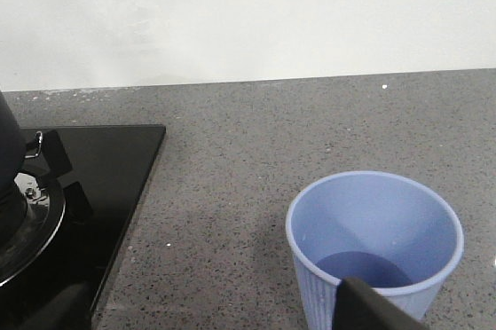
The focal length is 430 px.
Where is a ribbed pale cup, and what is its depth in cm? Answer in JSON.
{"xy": [374, 257], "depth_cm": 27.2}
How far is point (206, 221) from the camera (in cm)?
37.6
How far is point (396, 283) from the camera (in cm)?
25.9
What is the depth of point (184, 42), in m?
0.513
